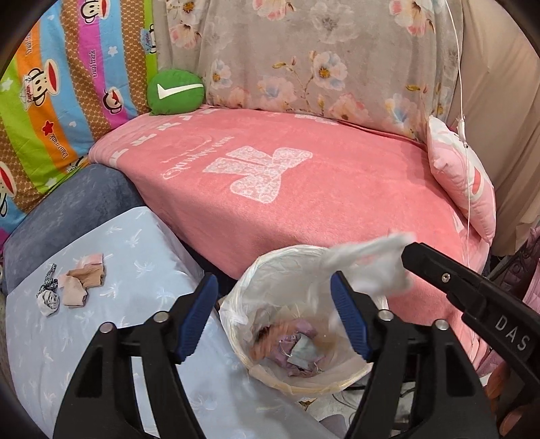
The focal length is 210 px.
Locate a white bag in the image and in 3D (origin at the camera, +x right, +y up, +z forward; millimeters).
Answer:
(287, 260), at (23, -71, 371)

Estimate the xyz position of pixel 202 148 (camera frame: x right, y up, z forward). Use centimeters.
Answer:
(-22.6, 22.6, 59.6)

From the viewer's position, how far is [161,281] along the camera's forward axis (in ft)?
1.04

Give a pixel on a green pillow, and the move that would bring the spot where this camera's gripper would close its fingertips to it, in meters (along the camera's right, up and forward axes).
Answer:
(176, 92), offset (-0.550, 0.752, 0.768)

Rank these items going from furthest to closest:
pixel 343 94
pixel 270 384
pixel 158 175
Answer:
pixel 343 94, pixel 158 175, pixel 270 384

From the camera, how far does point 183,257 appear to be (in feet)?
1.55

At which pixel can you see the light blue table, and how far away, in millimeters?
(134, 243), 372 millimeters

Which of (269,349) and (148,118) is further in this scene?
(148,118)

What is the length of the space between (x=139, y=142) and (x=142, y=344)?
862mm

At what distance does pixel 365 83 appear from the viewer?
635 mm

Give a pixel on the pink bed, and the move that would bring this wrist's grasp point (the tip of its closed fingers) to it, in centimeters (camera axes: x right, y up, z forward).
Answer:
(303,188), offset (6.5, 10.6, 32.7)

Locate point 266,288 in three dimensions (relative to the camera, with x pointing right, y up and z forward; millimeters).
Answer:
(-17, -134, 396)

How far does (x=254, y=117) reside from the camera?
810 mm

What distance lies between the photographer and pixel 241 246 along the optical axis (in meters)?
0.45

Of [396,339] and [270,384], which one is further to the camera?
[270,384]

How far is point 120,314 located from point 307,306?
38.5 cm

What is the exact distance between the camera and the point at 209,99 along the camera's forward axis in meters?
1.03

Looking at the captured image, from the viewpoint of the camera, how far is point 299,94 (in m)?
0.81

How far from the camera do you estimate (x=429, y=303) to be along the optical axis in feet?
0.96

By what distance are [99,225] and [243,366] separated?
2.285 ft

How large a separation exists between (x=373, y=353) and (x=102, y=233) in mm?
563

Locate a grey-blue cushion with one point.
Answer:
(74, 202)

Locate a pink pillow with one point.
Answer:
[462, 182]
